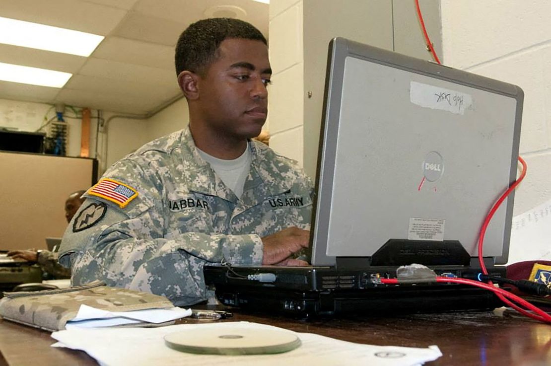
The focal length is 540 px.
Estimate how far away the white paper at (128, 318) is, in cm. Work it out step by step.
Opposite edges: (75, 316), (190, 315)
Physical size ≈ 13.1 cm
Apparent size = sqrt((190 - 75)^2 + (316 - 315)^2) = 115 px
Depth = focal length * physical size / apparent size = 540 * 13.1 / 115 = 61.5 cm
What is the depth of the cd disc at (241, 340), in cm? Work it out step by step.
Opposite edges: (164, 340), (301, 342)
Physical size ≈ 11.7 cm
Apparent size = sqrt((301 - 164)^2 + (342 - 340)^2) = 137 px
Depth = focal length * physical size / apparent size = 540 * 11.7 / 137 = 46.1 cm
